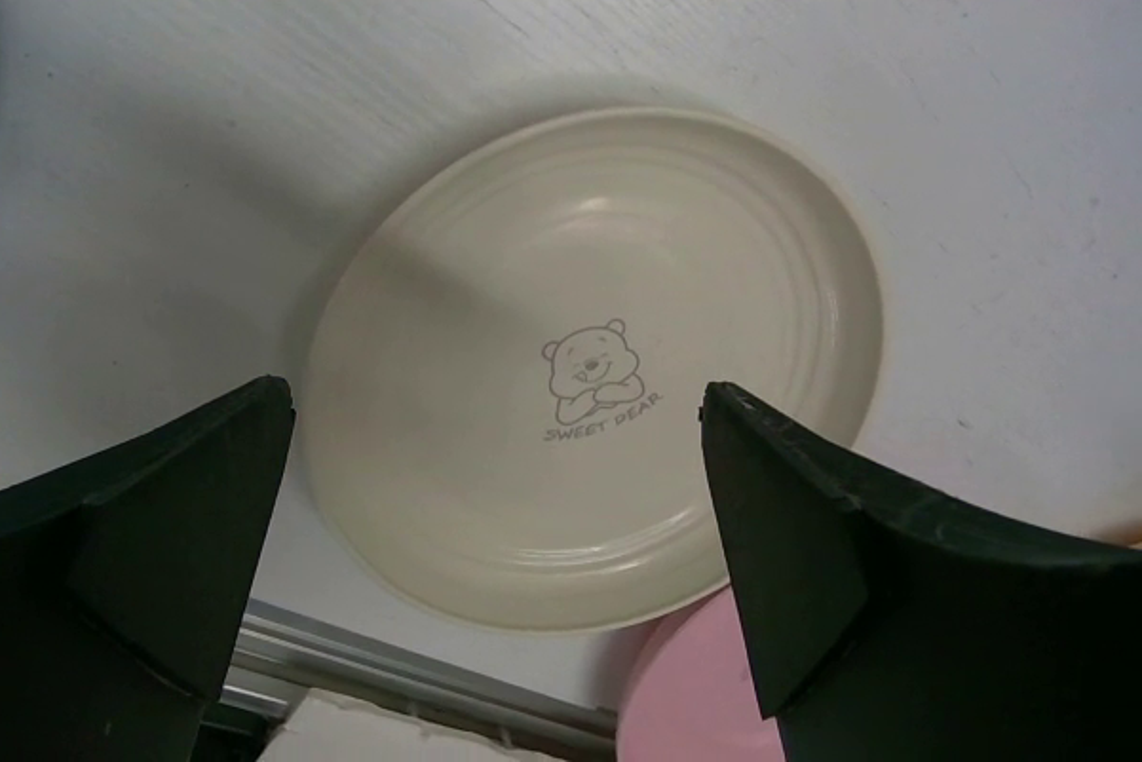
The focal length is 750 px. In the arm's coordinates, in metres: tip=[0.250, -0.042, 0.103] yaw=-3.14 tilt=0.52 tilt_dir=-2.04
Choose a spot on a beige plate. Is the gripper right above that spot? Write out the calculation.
Beige plate: pixel (601, 367)
Spot straight below the gripper: (430, 253)
Gap right in the image ~ 0.058 m
Gap up in the image ~ -0.048 m
Image right, in the arm's axes = (cos(yaw), sin(yaw)) = (cos(-3.14), sin(-3.14)) = (-1.000, -0.002)
Image up, in the arm's axes = (-sin(yaw), cos(yaw)) = (0.002, -1.000)
Move = gap right * image right + gap up * image up = 0.058 * (-1.000, -0.002) + (-0.048) * (0.002, -1.000) = (-0.058, 0.048) m
New position = tip + move = (0.250, -0.042) + (-0.058, 0.048) = (0.192, 0.006) m
Length of the move = sqrt((-0.058)**2 + 0.048**2) = 0.075 m
Lined up (within 0.02 m)? 0.075 >= 0.02, so no
